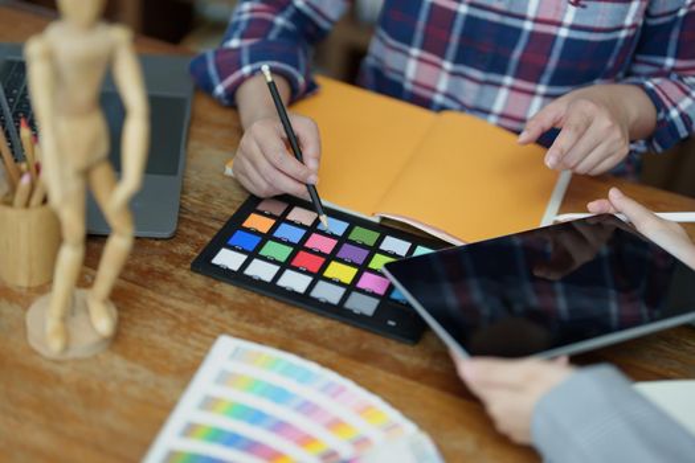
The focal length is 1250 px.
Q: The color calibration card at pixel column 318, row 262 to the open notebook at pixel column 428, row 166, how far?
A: I'd say 22 cm.
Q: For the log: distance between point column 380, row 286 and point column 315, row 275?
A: Looks like 6 cm.
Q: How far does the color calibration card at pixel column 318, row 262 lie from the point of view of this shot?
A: 121 cm.
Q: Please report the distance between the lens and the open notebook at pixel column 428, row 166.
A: Estimated at 137 cm.
